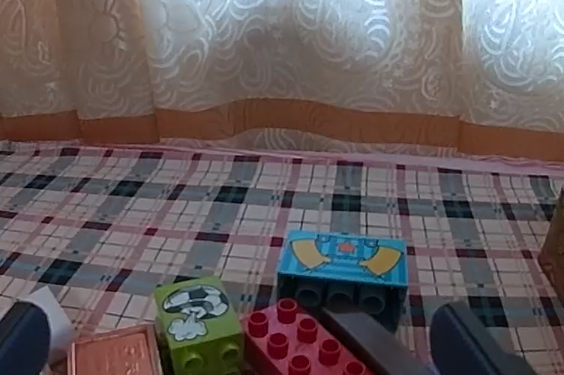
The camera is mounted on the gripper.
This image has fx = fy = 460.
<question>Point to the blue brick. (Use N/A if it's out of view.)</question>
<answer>(342, 275)</answer>
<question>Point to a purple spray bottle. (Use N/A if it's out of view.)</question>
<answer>N/A</answer>
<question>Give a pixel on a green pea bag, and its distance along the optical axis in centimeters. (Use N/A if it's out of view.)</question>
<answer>N/A</answer>
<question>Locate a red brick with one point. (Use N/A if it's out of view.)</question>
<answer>(312, 364)</answer>
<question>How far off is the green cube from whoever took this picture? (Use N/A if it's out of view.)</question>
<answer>I'd say 18.1 centimeters.</answer>
